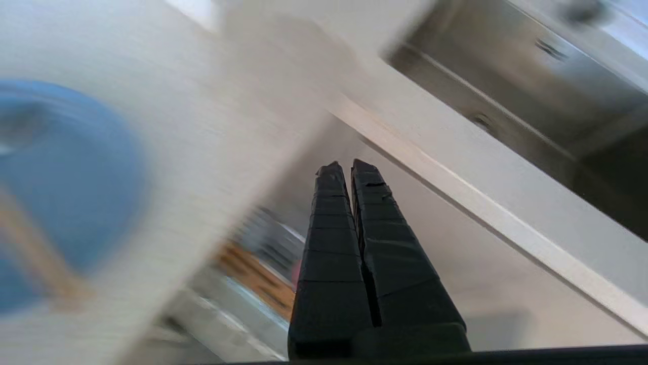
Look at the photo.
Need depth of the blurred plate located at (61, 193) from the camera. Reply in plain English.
As far as I can tell, the blurred plate located at (61, 193) is 27.2 centimeters from the camera.
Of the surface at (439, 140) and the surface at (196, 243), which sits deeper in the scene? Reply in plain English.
Depth comparison of the surface at (439, 140) and the surface at (196, 243): the farther is the surface at (439, 140).
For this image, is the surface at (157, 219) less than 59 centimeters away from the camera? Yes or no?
yes
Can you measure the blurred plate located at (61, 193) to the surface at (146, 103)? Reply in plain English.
The estimated distance from the surface at (146, 103) to the blurred plate located at (61, 193) is 11.5 centimeters.
